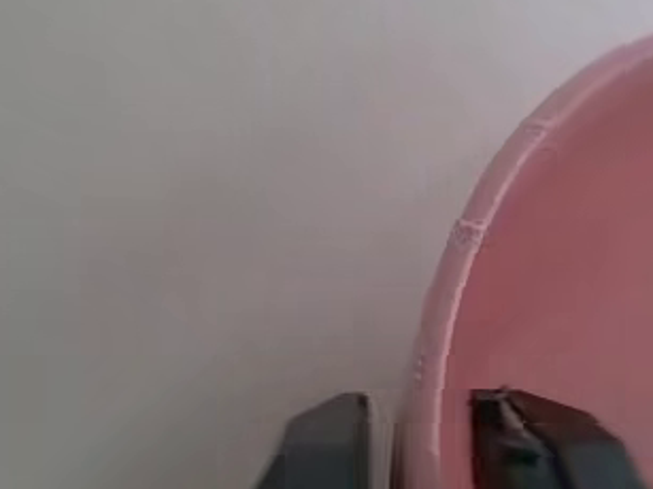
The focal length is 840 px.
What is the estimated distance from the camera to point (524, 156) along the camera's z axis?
0.093 m

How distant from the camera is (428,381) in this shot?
85 millimetres

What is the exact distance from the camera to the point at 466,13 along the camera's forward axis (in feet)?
0.620

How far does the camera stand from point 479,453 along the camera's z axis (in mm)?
81

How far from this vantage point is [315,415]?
0.268ft

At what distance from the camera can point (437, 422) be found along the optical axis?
83mm

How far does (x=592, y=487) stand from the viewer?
0.227ft

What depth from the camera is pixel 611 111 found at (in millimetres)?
106
